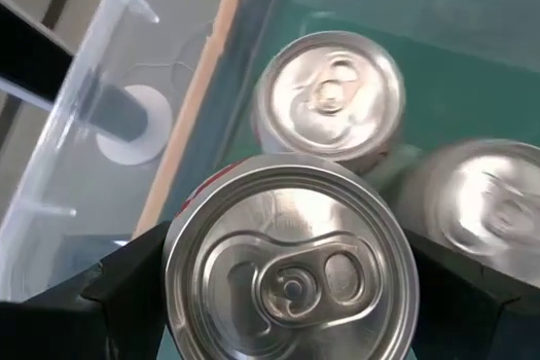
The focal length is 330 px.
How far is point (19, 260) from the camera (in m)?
0.114
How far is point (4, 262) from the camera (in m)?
0.110
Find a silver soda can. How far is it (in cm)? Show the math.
Location: (291, 279)
Endpoints: (164, 257), (411, 257)
Size in the image = 411 - 164 = 247 px
Physical size ≈ 6.1 cm
Depth = focal length × physical size / size in the image = 330 × 6.1 / 247 = 8.1 cm
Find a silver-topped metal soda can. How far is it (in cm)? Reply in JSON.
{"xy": [488, 196], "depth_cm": 11.7}
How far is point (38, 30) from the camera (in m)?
0.675
